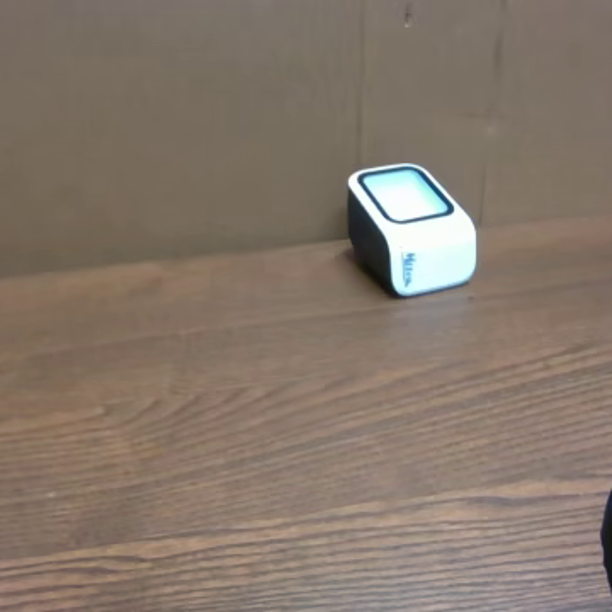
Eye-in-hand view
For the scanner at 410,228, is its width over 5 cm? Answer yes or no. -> yes
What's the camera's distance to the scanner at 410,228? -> The camera is 48.9 cm from the scanner at 410,228.
